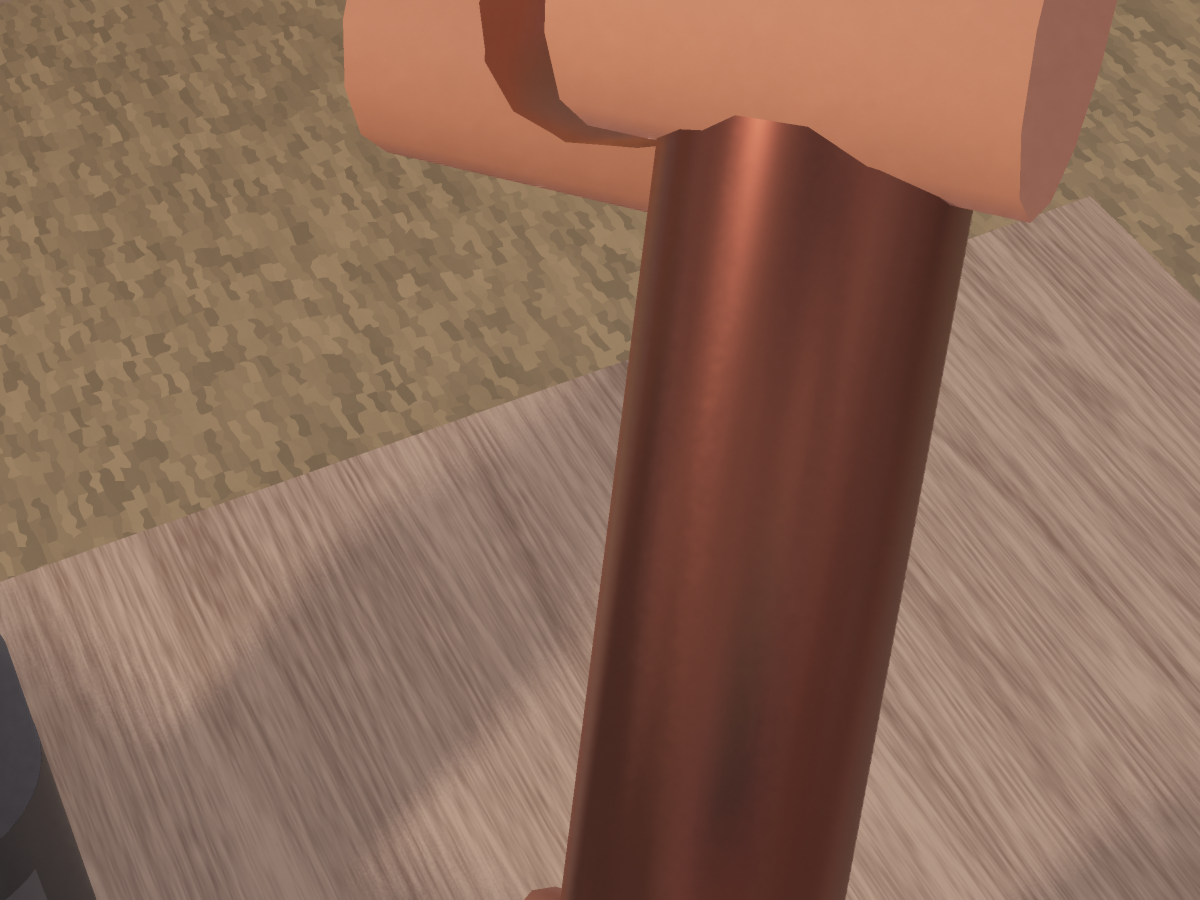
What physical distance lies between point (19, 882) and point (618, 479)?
262mm

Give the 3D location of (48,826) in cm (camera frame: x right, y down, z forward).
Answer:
(-15.7, 10.7, 65.2)

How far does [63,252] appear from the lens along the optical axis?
253.5 centimetres

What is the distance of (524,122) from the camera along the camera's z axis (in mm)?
579

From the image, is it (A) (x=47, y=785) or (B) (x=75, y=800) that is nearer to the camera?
(A) (x=47, y=785)

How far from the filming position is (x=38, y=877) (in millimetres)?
651

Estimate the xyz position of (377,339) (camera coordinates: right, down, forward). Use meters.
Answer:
(-0.234, -0.116, 2.408)

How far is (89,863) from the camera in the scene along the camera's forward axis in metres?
0.803

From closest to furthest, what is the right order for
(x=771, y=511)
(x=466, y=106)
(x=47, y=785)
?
(x=771, y=511)
(x=466, y=106)
(x=47, y=785)

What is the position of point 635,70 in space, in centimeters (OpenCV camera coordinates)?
(0.7, -7.1, 42.5)

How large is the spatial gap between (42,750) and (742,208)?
0.318 m

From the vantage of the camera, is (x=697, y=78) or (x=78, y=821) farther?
(x=78, y=821)

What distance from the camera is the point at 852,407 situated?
44.3cm

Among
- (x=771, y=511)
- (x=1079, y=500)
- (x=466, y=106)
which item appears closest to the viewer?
(x=771, y=511)

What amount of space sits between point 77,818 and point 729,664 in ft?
1.385

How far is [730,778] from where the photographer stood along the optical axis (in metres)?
0.474

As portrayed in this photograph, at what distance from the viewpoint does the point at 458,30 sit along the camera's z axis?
0.575m

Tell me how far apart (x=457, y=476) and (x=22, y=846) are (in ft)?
1.069

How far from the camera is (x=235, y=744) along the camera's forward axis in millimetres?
838

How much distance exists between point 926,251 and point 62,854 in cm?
35.3

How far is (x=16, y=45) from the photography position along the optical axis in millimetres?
2827

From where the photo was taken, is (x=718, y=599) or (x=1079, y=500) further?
(x=1079, y=500)

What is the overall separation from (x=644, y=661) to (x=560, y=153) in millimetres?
163
